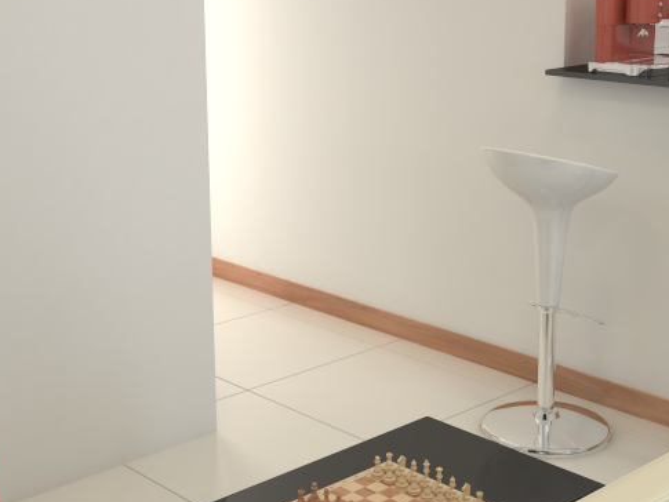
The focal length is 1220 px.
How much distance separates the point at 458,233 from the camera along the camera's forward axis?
485 cm

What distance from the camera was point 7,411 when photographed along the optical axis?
369 centimetres

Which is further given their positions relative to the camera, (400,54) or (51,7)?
(400,54)

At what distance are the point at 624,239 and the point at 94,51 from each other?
6.34ft

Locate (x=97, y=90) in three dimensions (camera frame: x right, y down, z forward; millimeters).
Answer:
(-722, -489, 3681)

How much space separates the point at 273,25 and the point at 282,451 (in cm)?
214

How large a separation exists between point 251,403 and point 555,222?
1.32m

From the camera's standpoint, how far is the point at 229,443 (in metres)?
4.18

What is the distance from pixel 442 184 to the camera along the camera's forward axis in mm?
4869

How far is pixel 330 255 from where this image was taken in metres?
5.45

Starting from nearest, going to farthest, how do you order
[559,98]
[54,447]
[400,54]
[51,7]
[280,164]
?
[51,7] < [54,447] < [559,98] < [400,54] < [280,164]

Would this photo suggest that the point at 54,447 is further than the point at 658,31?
No

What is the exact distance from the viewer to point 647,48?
425 centimetres

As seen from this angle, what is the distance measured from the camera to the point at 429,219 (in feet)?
16.3

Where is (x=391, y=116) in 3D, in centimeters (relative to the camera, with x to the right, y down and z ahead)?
(23, -55, 501)

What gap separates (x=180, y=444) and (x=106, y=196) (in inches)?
36.6

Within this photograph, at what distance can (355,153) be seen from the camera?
5210 millimetres

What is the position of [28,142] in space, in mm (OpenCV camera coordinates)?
(-898, -318, 3557)

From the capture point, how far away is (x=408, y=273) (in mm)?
5103

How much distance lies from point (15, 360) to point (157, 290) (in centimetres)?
53

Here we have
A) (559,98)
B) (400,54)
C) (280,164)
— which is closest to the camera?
(559,98)

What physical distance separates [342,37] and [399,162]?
0.59 metres

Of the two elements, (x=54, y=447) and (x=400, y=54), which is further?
(x=400, y=54)
